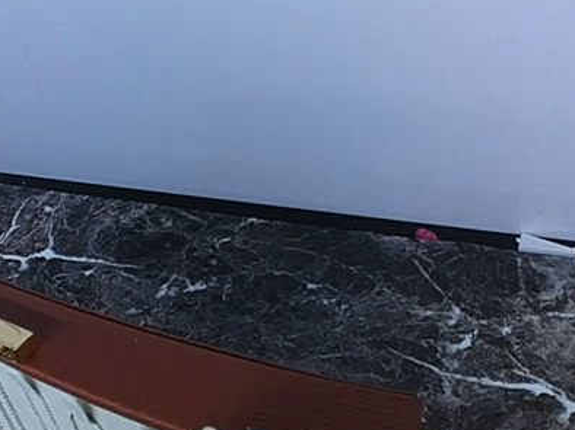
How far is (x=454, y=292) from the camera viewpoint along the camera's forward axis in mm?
388

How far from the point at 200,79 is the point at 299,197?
0.489 feet

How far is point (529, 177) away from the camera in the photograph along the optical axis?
0.404 meters

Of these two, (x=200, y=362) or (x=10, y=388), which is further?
(x=10, y=388)

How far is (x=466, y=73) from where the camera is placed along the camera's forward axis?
1.166 ft

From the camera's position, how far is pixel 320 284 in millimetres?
404

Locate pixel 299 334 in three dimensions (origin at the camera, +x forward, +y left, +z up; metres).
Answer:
(0.373, -0.010, -0.091)

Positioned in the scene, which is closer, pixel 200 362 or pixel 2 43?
pixel 200 362

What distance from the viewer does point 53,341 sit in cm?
12.2

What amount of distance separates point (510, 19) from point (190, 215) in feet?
1.075

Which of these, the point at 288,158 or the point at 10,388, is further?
the point at 288,158

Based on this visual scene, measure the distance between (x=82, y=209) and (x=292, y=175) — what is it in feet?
0.719

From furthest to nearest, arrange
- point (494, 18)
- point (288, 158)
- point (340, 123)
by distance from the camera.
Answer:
point (288, 158) > point (340, 123) > point (494, 18)

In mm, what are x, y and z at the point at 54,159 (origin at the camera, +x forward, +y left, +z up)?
(533, 269, 64)

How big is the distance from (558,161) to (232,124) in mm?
289

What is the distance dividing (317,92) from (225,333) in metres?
0.205

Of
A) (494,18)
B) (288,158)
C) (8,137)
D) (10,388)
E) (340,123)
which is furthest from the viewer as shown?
(8,137)

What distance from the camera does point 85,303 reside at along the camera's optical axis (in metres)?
0.402

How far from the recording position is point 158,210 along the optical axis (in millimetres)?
479

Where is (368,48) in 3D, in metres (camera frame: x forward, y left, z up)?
(0.361, -0.063, 0.124)

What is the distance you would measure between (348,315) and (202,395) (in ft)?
0.918

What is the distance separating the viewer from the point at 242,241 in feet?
1.456

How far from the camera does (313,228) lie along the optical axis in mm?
449
